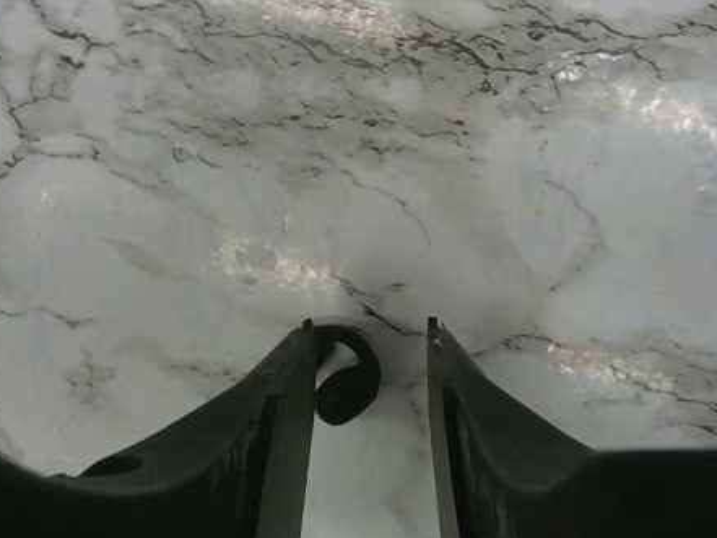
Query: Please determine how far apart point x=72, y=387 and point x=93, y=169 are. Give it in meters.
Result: Around 0.066 metres
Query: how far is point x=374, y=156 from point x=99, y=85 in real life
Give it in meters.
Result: Around 0.075 metres
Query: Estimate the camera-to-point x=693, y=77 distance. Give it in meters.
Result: Around 0.144 metres
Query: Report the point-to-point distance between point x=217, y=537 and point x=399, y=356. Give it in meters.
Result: Around 0.107 metres
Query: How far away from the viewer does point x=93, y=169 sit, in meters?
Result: Around 0.176 metres
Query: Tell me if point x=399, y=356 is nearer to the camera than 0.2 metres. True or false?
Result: True
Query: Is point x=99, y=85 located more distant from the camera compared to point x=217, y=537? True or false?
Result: True
